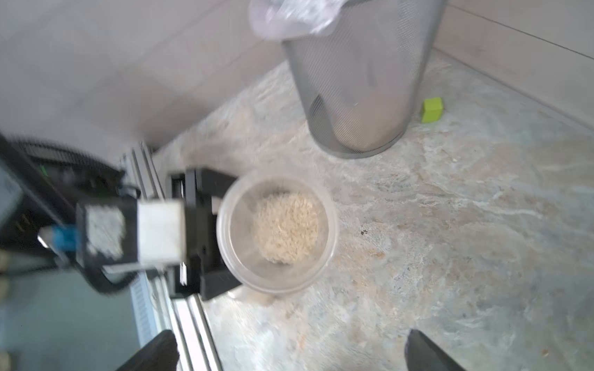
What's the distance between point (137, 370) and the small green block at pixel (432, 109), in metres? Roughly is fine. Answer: 0.55 metres
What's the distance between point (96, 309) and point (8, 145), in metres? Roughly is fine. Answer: 0.48 metres
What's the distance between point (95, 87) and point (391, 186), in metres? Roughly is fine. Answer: 0.73 metres
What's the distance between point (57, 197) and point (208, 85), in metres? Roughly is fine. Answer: 0.63 metres
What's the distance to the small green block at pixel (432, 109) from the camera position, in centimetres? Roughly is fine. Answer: 48 centimetres
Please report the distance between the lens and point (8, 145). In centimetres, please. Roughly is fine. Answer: 15 centimetres
